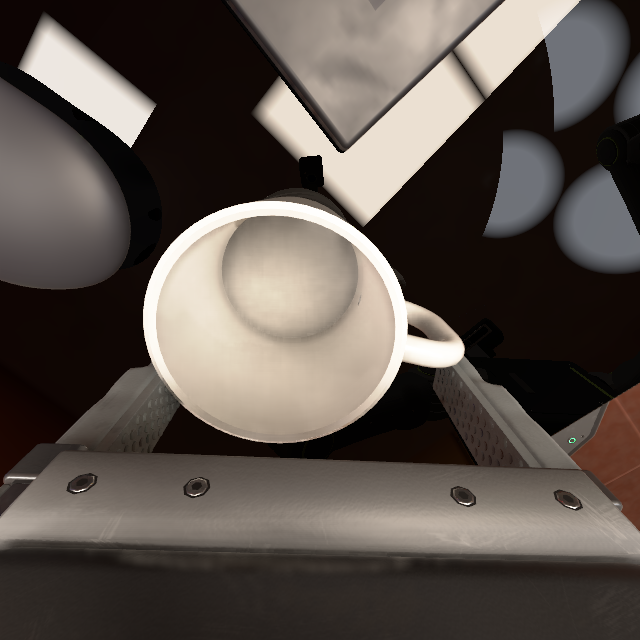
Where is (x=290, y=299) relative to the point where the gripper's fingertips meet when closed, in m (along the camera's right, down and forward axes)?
(-0.016, -0.032, 0.039)

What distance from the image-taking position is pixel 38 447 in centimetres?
8.4

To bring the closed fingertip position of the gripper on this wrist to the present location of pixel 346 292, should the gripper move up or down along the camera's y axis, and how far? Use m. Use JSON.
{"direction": "up", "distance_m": 0.036}

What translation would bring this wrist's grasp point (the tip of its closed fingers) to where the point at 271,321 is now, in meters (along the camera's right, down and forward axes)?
(-0.027, -0.019, 0.043)

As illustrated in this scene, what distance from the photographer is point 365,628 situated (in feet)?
0.15

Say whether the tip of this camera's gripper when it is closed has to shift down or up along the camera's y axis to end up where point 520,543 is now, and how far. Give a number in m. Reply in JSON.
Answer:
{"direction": "down", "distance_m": 0.017}

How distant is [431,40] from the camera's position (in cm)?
14.9

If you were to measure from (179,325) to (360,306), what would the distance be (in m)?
0.09

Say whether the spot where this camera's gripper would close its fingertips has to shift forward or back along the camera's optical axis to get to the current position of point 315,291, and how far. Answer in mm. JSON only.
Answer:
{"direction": "forward", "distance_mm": 37}

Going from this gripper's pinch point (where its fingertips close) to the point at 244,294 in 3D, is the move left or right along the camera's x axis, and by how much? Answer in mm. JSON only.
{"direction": "left", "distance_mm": 42}

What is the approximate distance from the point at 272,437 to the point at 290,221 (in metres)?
0.11

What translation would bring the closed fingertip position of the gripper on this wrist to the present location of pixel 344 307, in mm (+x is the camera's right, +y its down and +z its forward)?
(15, -27, 41)

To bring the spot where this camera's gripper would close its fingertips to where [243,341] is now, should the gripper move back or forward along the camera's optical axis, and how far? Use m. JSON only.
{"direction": "forward", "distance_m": 0.023}

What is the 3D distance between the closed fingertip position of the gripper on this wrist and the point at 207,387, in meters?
0.05

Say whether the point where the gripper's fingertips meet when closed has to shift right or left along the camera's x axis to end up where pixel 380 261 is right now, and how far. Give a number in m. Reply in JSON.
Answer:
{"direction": "right", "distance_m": 0.020}

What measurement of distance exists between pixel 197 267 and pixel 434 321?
11.0 centimetres

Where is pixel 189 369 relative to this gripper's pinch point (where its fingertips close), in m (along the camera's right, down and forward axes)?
(-0.049, -0.001, -0.028)

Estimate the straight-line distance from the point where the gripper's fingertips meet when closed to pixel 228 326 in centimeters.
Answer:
5.4

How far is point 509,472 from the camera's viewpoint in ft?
0.24

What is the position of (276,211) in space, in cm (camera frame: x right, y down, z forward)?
(-1.3, -3.2, 10.2)
